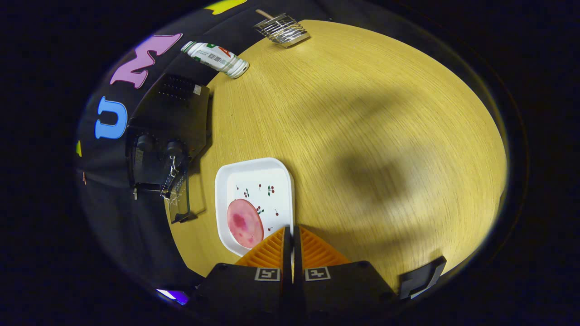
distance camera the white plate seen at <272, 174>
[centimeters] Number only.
18.0
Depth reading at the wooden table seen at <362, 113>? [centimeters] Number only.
13.7
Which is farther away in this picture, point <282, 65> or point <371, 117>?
point <282, 65>
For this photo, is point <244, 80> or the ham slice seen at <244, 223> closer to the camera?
ham slice seen at <244, 223>
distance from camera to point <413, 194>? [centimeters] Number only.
10.4
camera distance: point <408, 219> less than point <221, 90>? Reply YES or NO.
YES.
